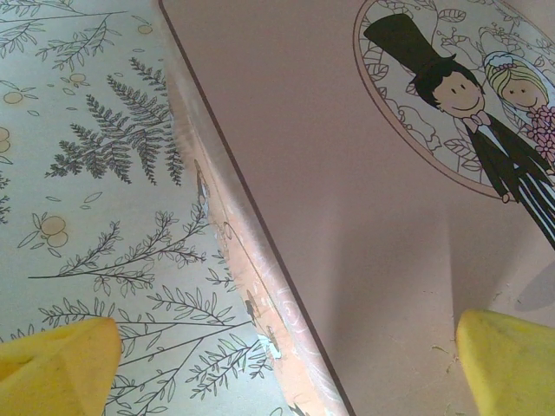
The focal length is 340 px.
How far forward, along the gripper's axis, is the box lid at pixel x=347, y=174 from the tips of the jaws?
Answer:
That'd be 32 mm.
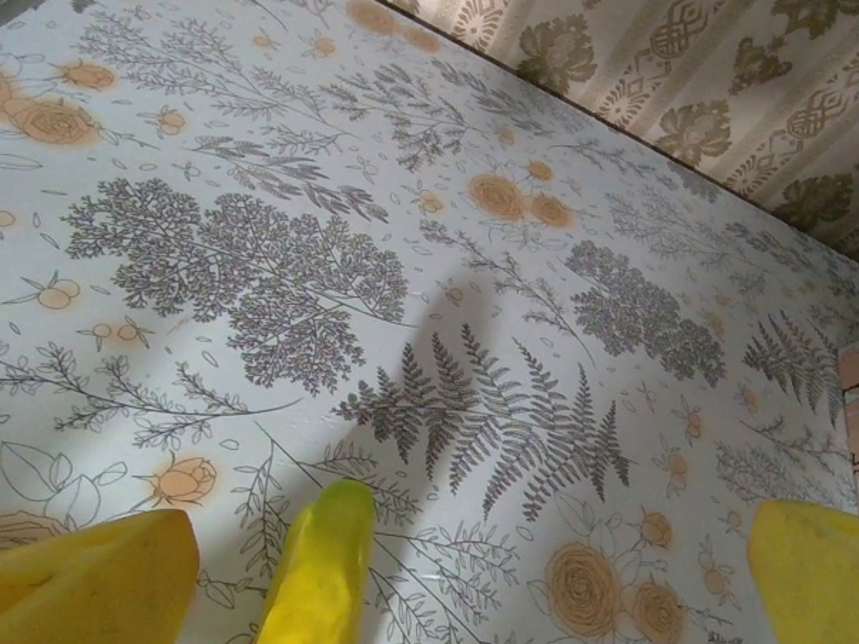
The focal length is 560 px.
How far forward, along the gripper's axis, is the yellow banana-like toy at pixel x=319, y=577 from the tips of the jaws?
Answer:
That'd be 41 mm.
